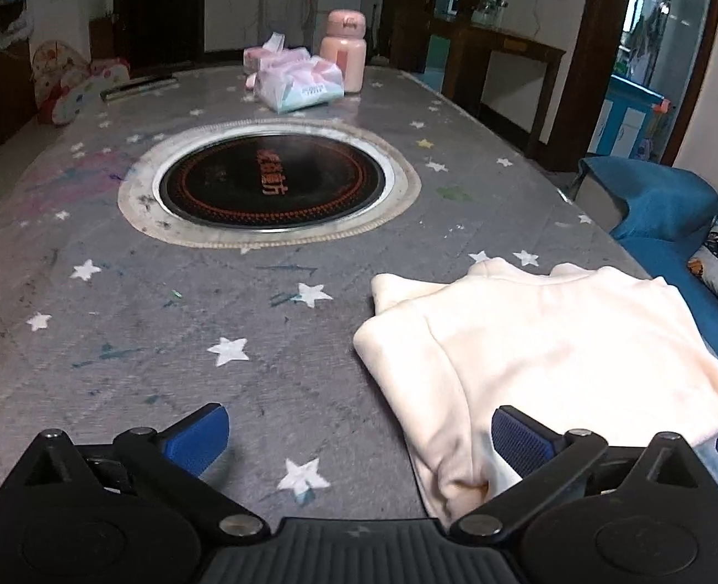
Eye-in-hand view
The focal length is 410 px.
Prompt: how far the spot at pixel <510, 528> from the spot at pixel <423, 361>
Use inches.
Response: 6.1 in

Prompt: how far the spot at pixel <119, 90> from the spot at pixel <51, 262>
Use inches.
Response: 24.4 in

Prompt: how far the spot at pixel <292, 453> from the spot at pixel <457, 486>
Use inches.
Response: 3.2 in

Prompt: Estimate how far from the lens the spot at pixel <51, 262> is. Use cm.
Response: 27.4 cm

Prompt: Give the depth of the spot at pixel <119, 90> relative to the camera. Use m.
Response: 0.679 m

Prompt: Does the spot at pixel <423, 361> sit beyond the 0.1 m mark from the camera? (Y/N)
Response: Y

